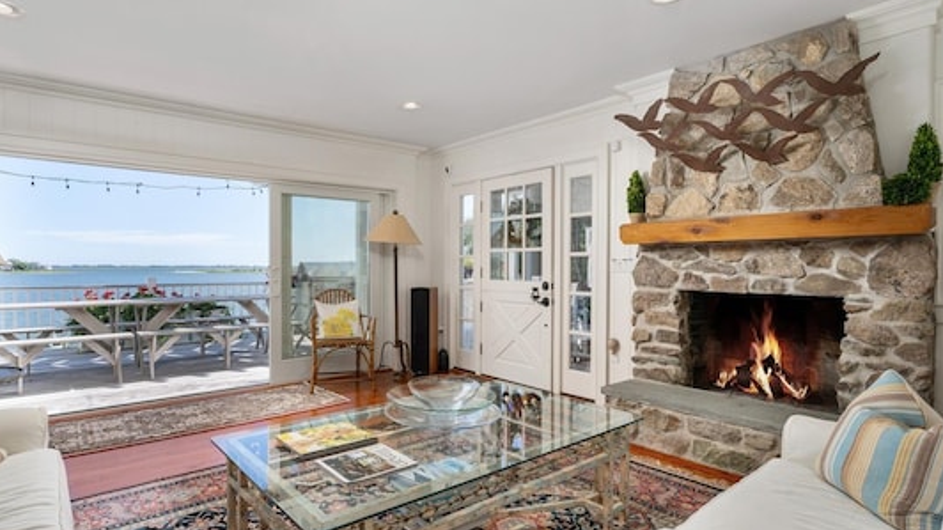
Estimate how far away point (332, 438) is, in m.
1.986
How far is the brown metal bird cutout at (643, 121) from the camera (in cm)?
344.7
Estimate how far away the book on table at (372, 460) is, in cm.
174.7
